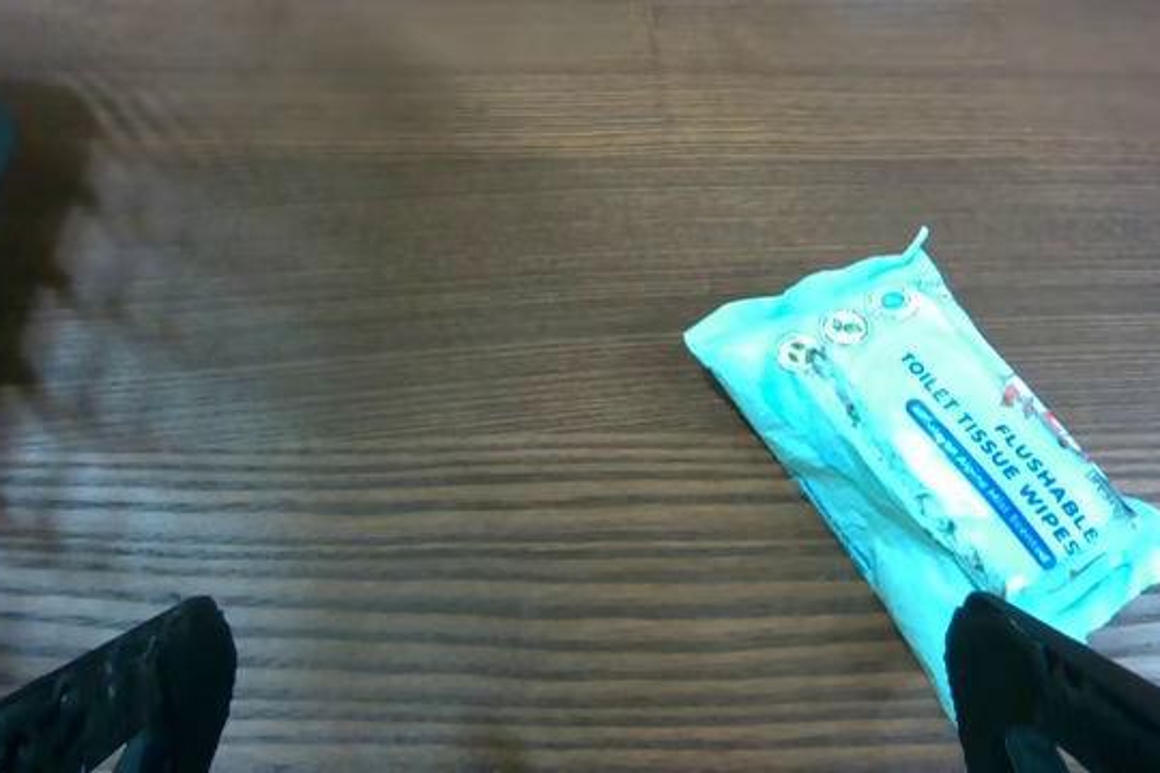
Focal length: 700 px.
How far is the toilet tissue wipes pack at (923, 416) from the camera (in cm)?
18.4
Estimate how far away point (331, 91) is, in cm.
28.4
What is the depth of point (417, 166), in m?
0.266
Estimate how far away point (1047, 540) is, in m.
0.165
